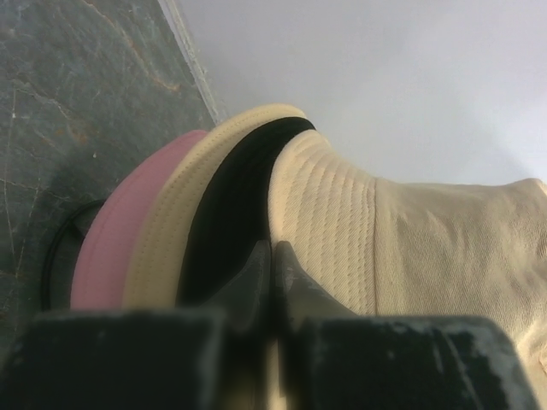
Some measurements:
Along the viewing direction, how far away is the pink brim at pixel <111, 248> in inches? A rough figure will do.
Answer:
approx. 7 inches
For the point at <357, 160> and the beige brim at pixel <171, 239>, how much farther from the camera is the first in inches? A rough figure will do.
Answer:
approx. 19 inches
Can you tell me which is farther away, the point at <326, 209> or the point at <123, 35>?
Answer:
the point at <123, 35>
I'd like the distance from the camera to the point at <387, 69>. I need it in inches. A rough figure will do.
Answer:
approx. 20 inches
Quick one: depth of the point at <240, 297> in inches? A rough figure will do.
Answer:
approx. 3 inches
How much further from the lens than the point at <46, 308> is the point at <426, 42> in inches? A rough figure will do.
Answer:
approx. 10 inches
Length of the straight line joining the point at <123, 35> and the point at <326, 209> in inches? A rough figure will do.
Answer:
approx. 12 inches
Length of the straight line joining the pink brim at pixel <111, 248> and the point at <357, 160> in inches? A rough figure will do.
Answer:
approx. 22 inches
